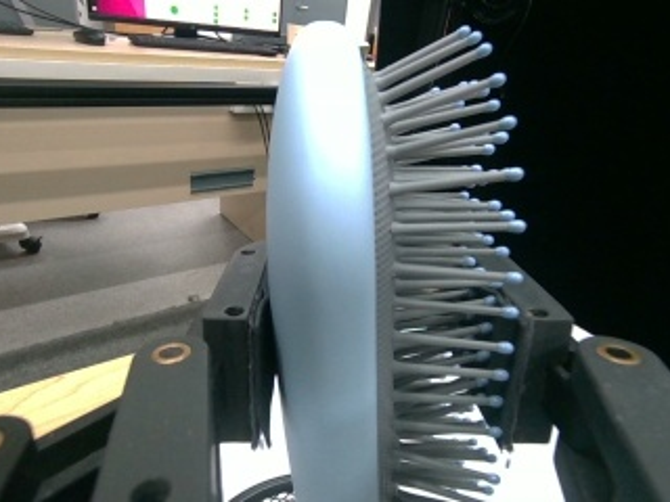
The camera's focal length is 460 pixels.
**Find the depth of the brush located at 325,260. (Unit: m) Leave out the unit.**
0.07

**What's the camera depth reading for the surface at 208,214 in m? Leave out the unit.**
2.05

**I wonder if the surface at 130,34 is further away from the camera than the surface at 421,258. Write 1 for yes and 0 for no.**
1

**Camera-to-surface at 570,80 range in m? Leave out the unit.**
1.11

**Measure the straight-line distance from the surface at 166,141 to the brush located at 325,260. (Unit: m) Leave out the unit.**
1.29

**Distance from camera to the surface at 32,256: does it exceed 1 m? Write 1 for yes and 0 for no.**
1

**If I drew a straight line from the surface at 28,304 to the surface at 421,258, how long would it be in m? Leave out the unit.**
1.57

